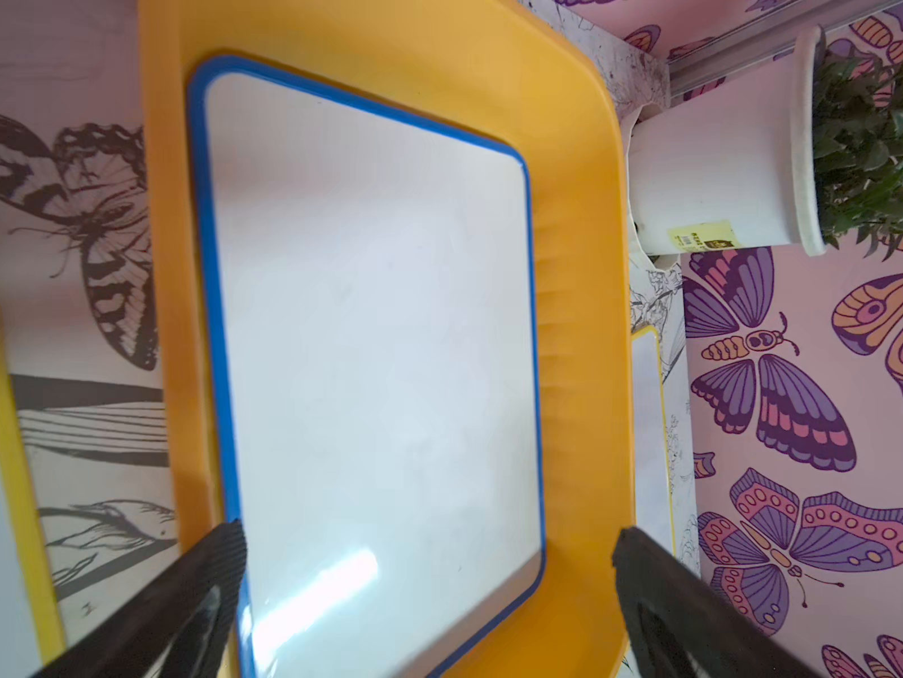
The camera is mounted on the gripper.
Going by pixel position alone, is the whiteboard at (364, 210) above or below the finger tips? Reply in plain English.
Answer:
The whiteboard at (364, 210) appears above the finger tips in the image.
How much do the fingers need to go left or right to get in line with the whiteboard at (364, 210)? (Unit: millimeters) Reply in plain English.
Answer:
Lining my fingers up with the whiteboard at (364, 210) takes a sideways move of 33 millimeters to the left.
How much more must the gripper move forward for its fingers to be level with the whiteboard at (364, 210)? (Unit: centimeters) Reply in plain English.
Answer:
The along-axis distance from the fingertips to the whiteboard at (364, 210) works out to 13.4 centimeters.
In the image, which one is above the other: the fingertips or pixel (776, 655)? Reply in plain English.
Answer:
In the image, the fingertips are above pixel (776, 655).
